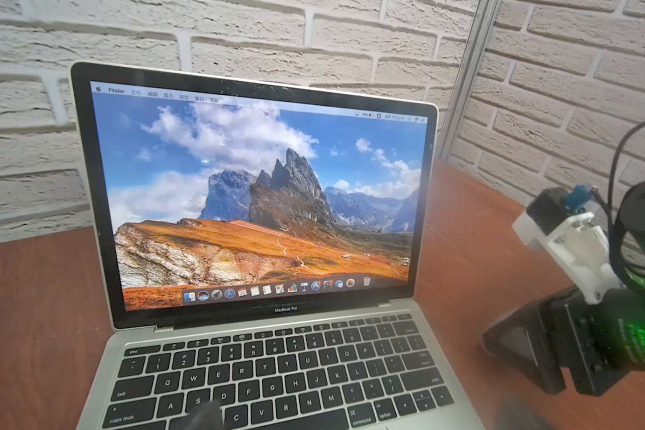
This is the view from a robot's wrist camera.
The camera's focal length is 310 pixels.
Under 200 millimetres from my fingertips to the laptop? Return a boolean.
false

